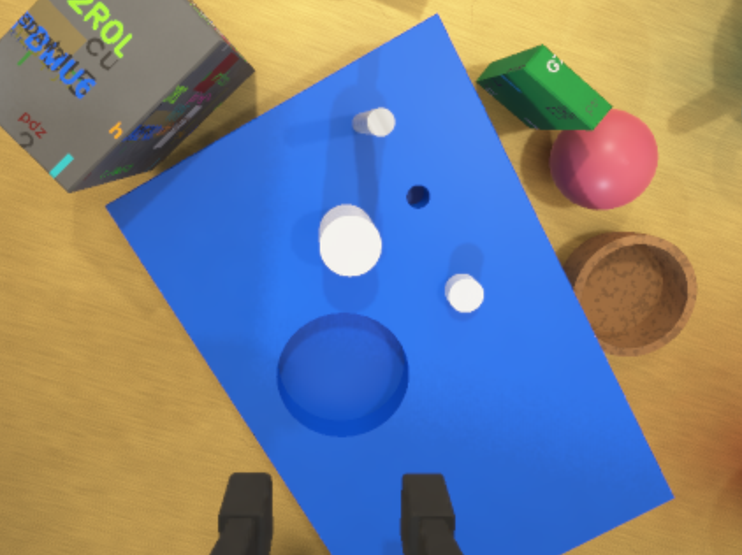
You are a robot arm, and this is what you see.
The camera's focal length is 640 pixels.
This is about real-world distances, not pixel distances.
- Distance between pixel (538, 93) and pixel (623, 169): 5.1cm
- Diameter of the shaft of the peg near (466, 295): 1.2cm
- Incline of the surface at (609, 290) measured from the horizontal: 0°
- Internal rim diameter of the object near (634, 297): 4.8cm
